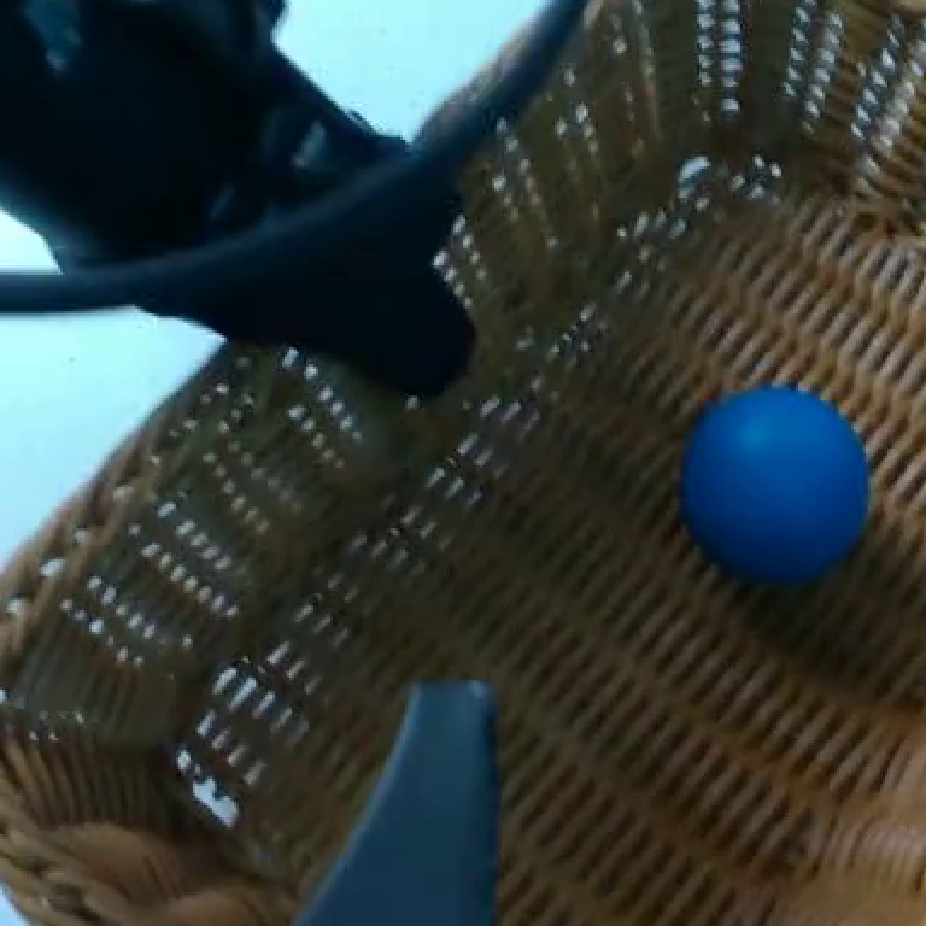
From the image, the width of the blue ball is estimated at 0.04 meters.
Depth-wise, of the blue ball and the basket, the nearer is the blue ball.
